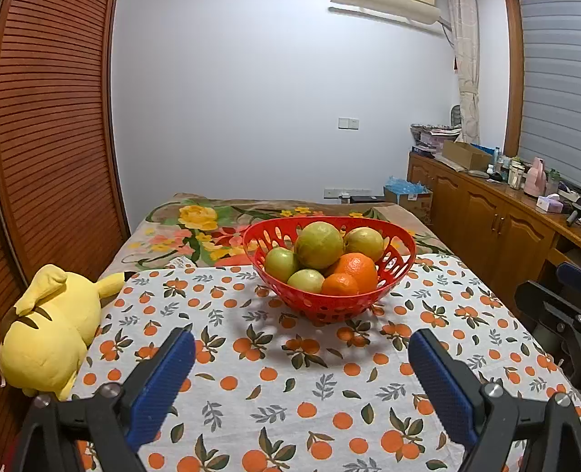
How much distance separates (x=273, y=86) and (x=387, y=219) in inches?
53.23

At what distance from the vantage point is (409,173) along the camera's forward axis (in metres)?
2.288

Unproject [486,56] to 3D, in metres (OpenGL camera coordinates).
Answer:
(1.521, 1.480, -1.450)

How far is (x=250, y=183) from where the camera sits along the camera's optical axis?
227.8 centimetres

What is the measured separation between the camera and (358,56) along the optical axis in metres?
1.858

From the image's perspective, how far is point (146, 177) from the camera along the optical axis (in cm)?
213.0

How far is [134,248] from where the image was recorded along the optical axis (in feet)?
3.348

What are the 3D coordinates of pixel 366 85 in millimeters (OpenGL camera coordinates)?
(601, 1241, -1974)

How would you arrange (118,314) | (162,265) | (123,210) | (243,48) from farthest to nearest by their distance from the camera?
1. (243,48)
2. (123,210)
3. (162,265)
4. (118,314)

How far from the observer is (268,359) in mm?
321

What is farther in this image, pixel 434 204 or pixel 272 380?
pixel 434 204

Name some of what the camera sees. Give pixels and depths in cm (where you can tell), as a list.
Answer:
- yellow plush toy [49, 329]
- red perforated basket [329, 302]: 30.6 cm
- orange-print cloth [306, 406]: 25.9 cm

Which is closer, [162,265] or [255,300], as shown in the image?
[255,300]

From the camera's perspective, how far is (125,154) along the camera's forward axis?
6.578ft

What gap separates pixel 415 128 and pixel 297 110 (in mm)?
1012

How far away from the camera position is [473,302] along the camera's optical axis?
399 mm

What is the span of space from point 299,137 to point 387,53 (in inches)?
41.79

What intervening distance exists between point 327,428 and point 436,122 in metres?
2.613
